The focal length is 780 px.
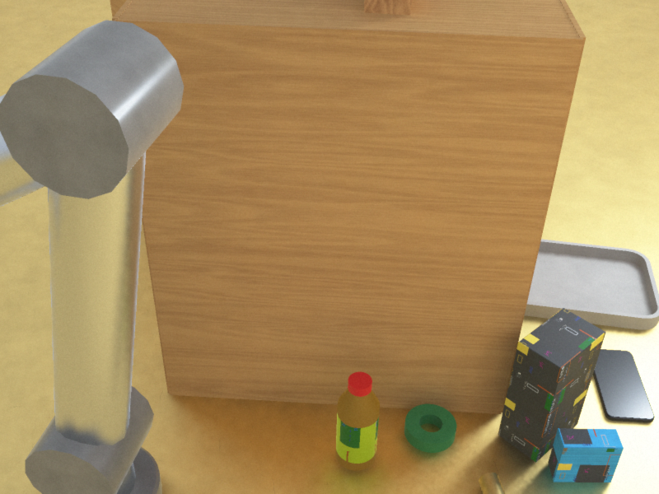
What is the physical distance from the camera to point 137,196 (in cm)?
68.1

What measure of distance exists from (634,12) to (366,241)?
1.943m

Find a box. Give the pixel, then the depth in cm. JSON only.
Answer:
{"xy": [549, 382], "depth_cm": 96.3}

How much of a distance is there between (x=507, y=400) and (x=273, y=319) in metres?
0.330

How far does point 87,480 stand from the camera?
861 millimetres

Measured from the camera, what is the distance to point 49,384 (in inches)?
44.94

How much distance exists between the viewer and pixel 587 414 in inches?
43.85

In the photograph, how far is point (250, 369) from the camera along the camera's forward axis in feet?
3.569

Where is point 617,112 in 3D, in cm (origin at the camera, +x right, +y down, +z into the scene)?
(70.5, -33.0, 190.2)

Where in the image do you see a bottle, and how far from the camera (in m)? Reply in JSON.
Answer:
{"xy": [357, 423], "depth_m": 0.972}

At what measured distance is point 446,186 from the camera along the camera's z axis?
89.4 centimetres

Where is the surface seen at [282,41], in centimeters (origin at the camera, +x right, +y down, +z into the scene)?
(-4.8, -21.2, 80.3)

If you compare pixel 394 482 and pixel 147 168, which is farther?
pixel 394 482

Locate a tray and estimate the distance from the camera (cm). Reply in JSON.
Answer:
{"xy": [594, 285], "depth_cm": 134.9}

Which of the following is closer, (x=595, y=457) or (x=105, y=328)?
(x=105, y=328)

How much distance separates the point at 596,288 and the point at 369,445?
0.562m

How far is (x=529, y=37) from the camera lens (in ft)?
2.575

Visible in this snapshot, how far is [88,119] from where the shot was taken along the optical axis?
58.1 centimetres

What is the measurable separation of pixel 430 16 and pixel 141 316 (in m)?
0.701

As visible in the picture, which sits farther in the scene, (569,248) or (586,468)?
(569,248)
